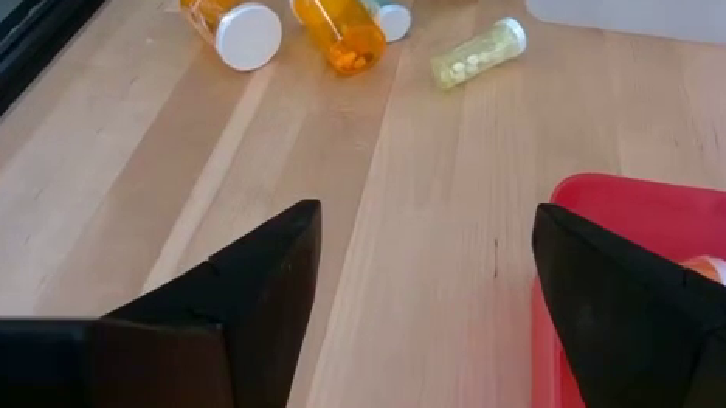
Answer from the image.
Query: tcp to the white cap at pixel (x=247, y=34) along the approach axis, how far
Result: 232 mm
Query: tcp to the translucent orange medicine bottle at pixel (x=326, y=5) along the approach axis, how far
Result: 246 mm
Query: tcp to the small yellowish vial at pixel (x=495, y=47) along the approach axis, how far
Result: 238 mm
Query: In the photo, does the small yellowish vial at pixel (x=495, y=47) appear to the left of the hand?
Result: no
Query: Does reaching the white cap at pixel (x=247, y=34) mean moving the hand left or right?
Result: left
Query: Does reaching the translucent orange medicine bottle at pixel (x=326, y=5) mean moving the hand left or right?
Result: left
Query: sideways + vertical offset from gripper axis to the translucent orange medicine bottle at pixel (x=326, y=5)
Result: left: 50 mm, up: 26 mm
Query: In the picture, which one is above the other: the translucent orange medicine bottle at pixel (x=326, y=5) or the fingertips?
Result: the translucent orange medicine bottle at pixel (x=326, y=5)
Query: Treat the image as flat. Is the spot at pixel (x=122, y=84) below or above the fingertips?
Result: above
